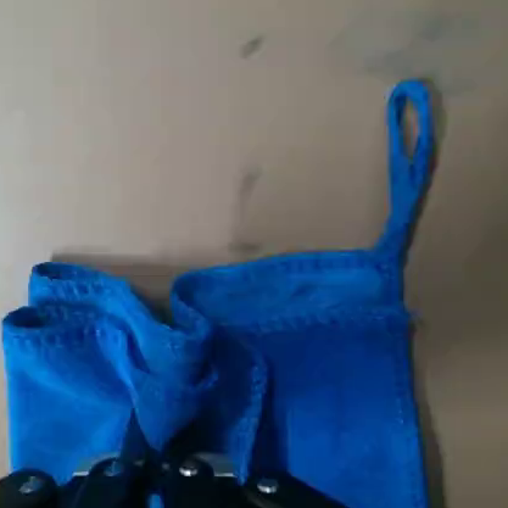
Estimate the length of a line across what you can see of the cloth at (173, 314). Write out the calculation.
Actual span ~ 12.1 cm
Endpoints: (9, 314), (408, 316)
Span in pixels = sqrt((408 - 9)**2 + (316 - 314)**2) = 399 px
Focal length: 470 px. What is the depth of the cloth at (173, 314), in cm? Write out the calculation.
Depth = focal length * actual span / span in pixels = 470 * 12.1 / 399 = 14.3 cm
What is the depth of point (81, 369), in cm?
14.6
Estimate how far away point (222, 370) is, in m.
0.144
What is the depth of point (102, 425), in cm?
15.2
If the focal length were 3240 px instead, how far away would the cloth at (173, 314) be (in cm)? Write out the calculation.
Depth = focal length * actual span / span in pixels = 3240 * 12.1 / 399 = 98.3 cm
